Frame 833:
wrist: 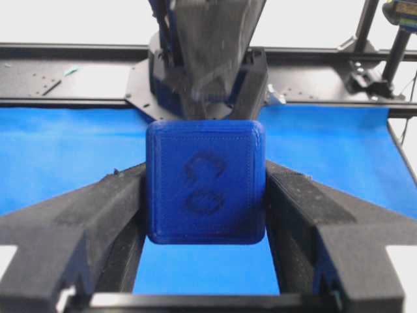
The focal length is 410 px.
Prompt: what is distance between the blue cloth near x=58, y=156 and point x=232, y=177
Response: 49.3 cm

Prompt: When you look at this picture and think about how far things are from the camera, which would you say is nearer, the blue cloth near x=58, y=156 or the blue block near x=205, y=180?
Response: the blue block

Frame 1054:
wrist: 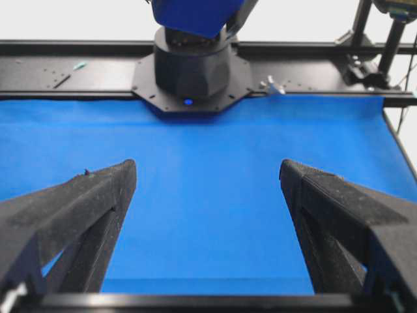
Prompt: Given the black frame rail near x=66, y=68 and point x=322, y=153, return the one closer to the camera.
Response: point x=322, y=153

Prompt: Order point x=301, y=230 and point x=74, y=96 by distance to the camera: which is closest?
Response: point x=301, y=230

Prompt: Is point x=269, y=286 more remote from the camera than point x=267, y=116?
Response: no

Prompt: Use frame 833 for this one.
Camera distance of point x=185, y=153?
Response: 14.3 cm

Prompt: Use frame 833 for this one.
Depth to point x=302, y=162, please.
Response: 59.3 cm

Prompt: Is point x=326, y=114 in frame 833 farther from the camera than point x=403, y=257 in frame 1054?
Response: yes

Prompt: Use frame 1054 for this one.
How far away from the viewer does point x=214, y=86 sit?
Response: 66.4 cm

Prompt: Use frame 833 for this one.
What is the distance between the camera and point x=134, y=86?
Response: 66.2 cm

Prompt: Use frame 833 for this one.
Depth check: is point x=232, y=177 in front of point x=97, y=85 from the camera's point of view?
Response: yes

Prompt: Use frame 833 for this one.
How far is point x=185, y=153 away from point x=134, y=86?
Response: 53.9 cm

